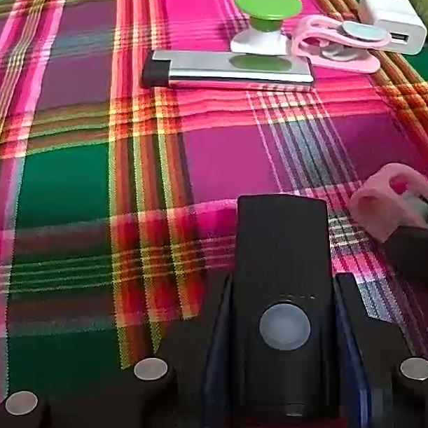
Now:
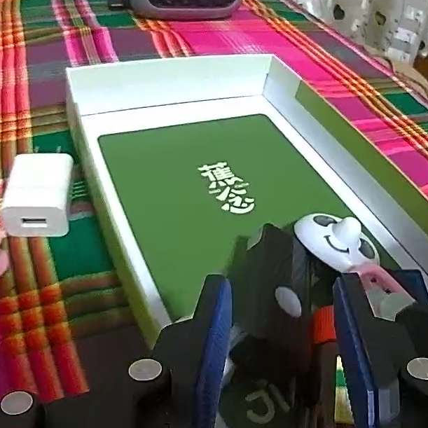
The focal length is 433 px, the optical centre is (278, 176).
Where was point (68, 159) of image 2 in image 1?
[408, 3]
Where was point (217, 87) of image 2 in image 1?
out of view
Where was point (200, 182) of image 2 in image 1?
out of view
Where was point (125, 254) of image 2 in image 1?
out of view
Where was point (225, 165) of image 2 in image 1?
out of view
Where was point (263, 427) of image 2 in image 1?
out of view
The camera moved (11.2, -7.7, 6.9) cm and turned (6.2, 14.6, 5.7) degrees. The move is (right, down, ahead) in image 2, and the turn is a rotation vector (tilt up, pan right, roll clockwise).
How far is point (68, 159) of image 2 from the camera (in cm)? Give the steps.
Same point in image 1: (408, 3)
Lens distortion: too large to triangulate
Estimated depth: about 19.8 cm
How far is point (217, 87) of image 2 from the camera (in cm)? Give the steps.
Same point in image 1: out of view, so can't triangulate
Estimated depth: about 29.0 cm
